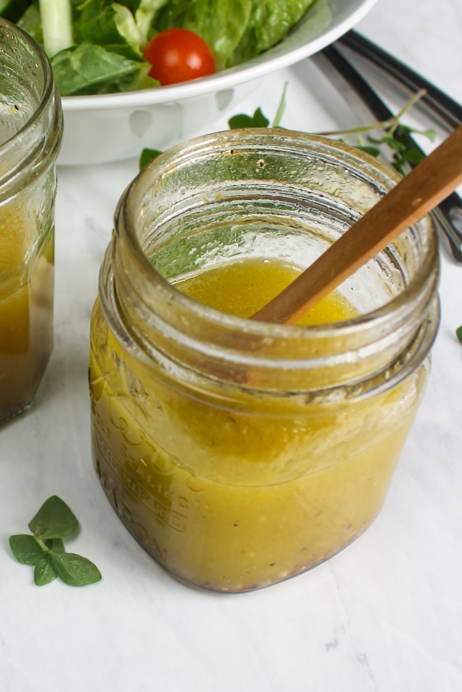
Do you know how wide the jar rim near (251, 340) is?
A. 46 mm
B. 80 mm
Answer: B
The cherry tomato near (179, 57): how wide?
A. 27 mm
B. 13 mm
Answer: A
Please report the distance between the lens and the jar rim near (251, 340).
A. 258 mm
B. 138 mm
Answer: A
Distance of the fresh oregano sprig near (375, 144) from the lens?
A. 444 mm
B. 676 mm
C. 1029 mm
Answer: A
